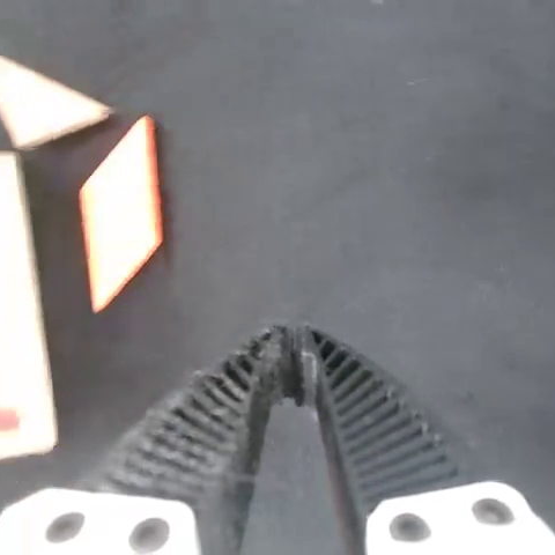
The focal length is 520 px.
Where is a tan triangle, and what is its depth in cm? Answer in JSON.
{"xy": [36, 97], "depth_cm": 20.0}
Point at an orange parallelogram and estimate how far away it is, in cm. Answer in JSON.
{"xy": [124, 213], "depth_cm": 20.0}
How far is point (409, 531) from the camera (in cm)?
7.5
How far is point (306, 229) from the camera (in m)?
0.209
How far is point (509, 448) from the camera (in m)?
0.218
